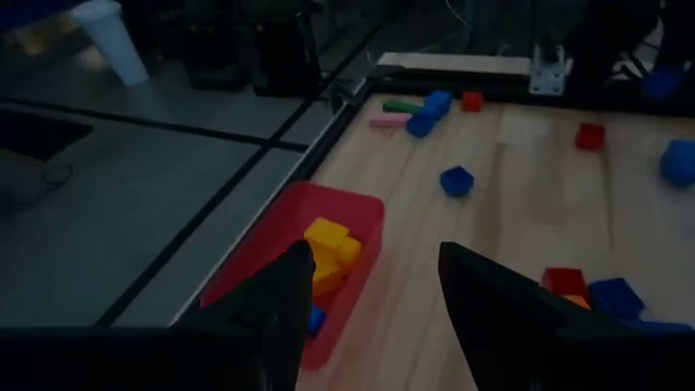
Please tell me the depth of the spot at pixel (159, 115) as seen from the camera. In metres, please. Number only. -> 2.71
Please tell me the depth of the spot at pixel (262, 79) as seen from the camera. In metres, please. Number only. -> 2.58
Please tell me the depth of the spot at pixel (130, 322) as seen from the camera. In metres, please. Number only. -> 1.41
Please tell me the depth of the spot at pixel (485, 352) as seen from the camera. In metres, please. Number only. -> 0.08
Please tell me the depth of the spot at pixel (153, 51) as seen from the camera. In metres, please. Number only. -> 3.34
